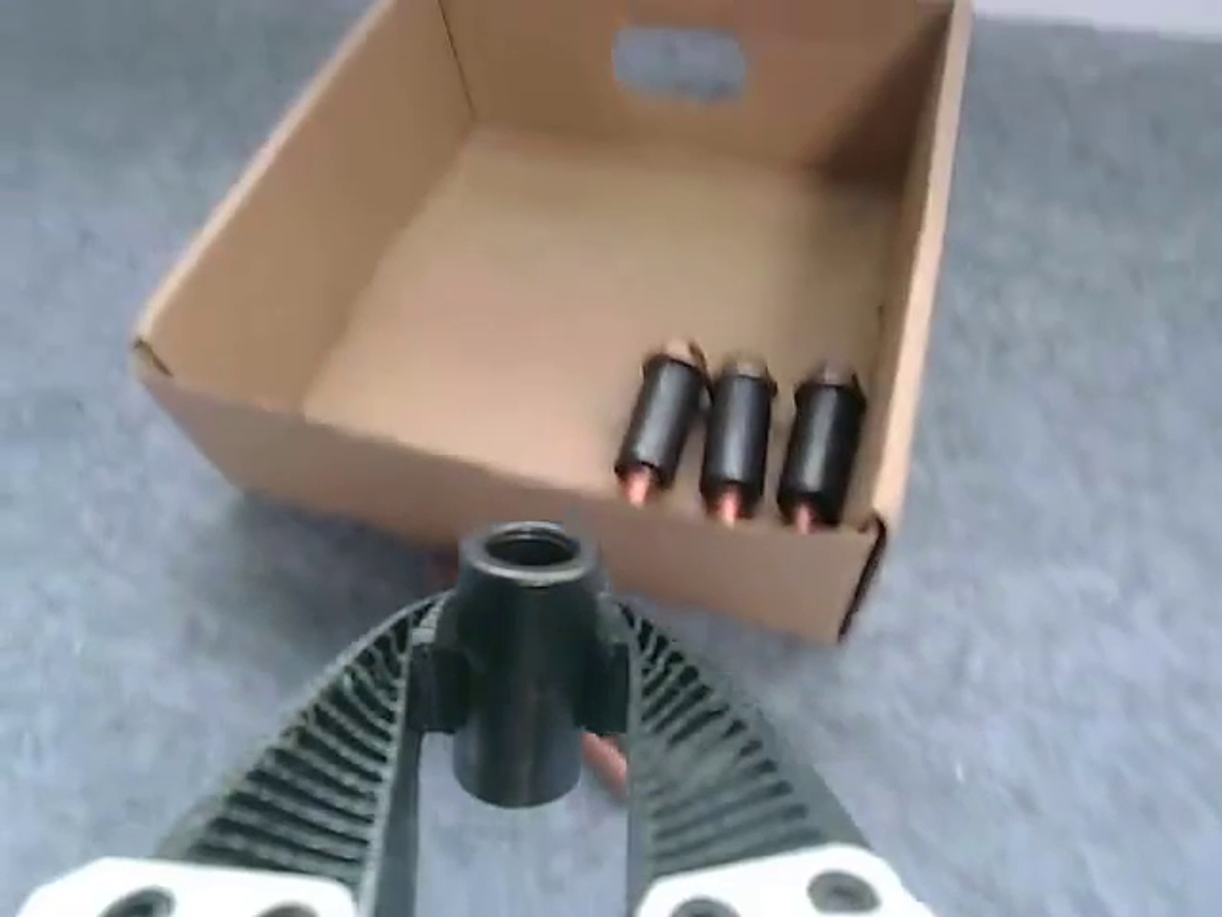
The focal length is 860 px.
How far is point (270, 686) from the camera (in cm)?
23.2
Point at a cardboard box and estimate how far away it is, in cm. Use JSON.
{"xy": [401, 335], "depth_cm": 29.3}
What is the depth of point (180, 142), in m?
0.365
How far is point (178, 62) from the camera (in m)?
0.398
